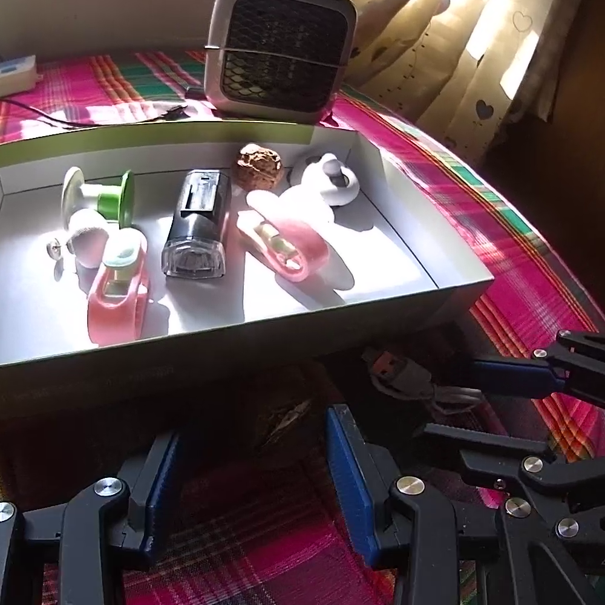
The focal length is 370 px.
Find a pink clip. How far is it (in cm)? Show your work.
Position in the image: (292, 247)
Endpoints: (262, 256), (298, 216)
Apparent size = √((298 − 262)² + (256 − 216)²) = 54 px
Real size ≈ 2.6 cm
Depth = focal length × real size ÷ apparent size = 370 × 2.6 ÷ 54 = 17.8 cm
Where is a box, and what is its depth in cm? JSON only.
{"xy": [9, 348], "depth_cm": 12.5}
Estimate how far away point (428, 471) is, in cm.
13.3
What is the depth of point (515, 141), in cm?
72.6
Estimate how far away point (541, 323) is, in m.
0.213
